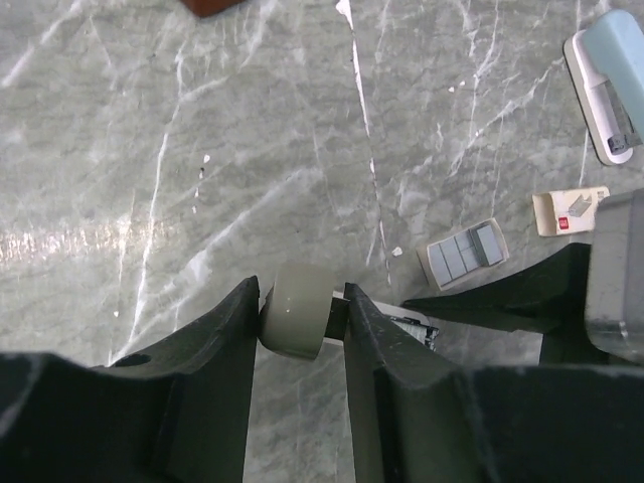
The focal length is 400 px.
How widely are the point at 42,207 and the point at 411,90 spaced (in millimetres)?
227

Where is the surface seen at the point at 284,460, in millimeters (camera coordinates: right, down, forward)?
(-21, 122, 221)

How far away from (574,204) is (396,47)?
0.542 feet

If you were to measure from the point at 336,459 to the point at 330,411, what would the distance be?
0.029 m

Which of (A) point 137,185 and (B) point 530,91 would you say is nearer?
(A) point 137,185

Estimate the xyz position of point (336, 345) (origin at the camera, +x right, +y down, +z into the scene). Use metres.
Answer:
(0.010, 0.061, 0.235)

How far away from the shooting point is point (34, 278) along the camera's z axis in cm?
19.2

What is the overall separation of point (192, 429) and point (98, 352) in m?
0.161

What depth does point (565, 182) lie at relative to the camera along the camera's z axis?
29.6cm

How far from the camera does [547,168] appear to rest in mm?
292

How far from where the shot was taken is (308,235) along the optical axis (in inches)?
9.23

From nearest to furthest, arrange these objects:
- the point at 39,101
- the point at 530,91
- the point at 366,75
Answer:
the point at 39,101
the point at 366,75
the point at 530,91

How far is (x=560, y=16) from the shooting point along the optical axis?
0.307m

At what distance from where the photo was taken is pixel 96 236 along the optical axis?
0.662 feet

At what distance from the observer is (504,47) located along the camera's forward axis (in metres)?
0.288

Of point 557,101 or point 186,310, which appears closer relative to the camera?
point 186,310

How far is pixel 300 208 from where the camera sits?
0.769ft

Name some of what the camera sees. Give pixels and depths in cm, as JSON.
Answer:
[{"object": "open cream tray", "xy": [463, 253], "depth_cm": 25.7}, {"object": "stapler", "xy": [616, 60], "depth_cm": 27.5}]
